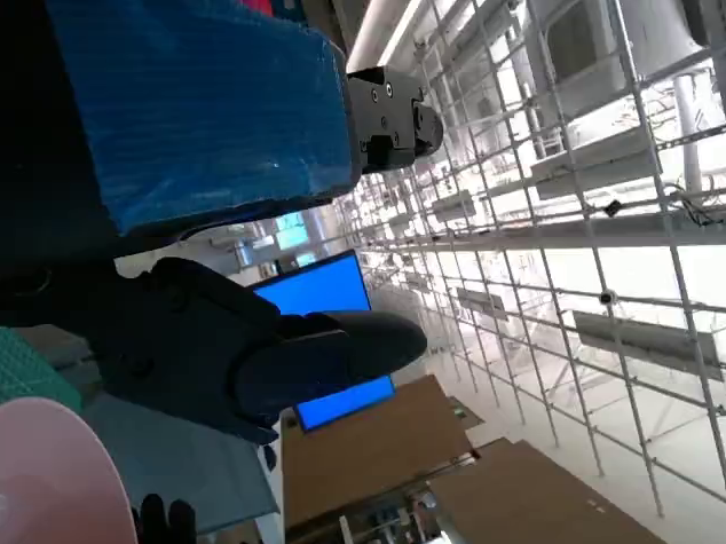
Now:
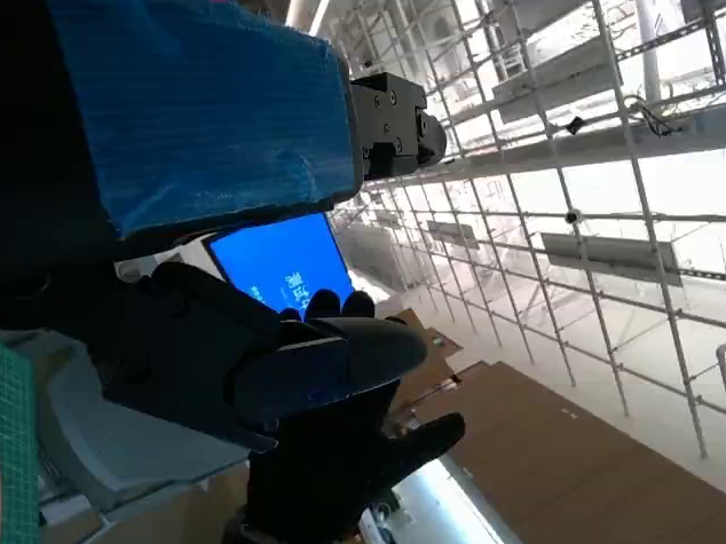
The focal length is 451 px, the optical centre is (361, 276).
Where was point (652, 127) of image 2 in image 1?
[692, 216]
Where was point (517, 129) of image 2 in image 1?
[553, 207]
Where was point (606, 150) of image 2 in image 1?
[644, 235]
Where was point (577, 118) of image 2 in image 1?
[615, 201]
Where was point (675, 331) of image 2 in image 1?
[715, 428]
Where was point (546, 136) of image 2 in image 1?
[583, 216]
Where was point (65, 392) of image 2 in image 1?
[93, 424]
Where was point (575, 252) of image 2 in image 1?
[608, 334]
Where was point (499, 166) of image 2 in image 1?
[533, 239]
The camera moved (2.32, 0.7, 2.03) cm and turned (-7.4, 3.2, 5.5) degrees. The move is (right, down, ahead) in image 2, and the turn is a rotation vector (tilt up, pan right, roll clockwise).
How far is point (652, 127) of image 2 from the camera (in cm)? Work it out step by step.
Match in image 1: (692, 216)
Lens distortion: small
Without the rotation = (692, 216) rotated by (7.4, -3.2, -5.5) degrees = (654, 129)
Disparity in x = 654 - 652 = 2 px, too small to triangulate
Depth by eye ≈ 215.1 cm
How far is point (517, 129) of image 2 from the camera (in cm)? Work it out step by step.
Match in image 1: (553, 207)
Lens distortion: small
Without the rotation = (553, 207) rotated by (7.4, -3.2, -5.5) degrees = (519, 131)
Disparity in x = 519 - 517 = 2 px, too small to triangulate
Depth by eye ≈ 309.6 cm
